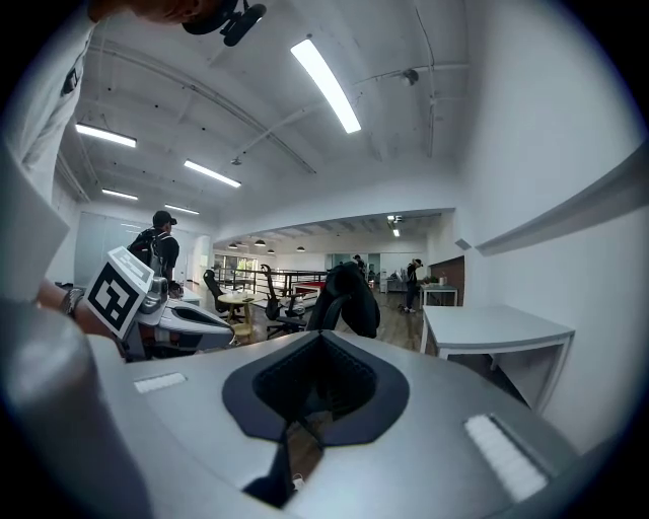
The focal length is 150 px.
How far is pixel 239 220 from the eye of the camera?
4759 millimetres

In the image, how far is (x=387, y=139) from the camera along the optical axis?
2.107 m

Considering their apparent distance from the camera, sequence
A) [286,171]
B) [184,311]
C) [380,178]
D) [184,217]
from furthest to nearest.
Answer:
1. [184,217]
2. [286,171]
3. [380,178]
4. [184,311]

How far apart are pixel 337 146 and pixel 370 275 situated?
14.339 ft

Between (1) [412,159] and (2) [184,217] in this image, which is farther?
(2) [184,217]

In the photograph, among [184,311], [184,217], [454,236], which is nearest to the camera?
[184,311]

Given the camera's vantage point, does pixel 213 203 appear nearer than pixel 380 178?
No

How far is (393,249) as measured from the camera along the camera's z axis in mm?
5192

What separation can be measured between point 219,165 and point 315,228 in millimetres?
3330

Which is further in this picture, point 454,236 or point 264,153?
point 264,153

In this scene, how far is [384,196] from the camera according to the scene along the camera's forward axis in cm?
250.0

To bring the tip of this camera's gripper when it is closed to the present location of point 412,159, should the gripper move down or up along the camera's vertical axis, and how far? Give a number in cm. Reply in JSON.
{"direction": "up", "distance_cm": 180.5}

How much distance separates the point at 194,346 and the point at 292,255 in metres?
5.288

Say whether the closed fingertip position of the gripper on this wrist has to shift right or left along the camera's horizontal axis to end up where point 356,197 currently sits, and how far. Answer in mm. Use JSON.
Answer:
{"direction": "right", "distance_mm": 660}

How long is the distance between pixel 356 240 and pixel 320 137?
3.767m

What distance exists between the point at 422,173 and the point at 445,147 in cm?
61.6

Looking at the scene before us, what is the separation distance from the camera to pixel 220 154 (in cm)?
274.7

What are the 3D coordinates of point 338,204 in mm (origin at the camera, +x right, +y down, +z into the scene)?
(319, -1055, 2981)

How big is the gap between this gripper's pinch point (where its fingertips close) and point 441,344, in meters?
0.915

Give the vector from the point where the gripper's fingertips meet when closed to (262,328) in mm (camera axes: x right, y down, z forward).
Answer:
(-1071, 1248, 2382)

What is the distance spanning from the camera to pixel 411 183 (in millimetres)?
2264

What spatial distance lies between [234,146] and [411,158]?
3517mm

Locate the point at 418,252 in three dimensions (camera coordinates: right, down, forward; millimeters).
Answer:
(3336, -124, 4808)

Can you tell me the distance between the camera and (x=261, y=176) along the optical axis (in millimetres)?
3763

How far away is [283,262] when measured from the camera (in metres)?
5.389

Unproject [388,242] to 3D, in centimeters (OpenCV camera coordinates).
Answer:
(242.4, -50.0, 529.5)

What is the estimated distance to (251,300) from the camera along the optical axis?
174.4 centimetres
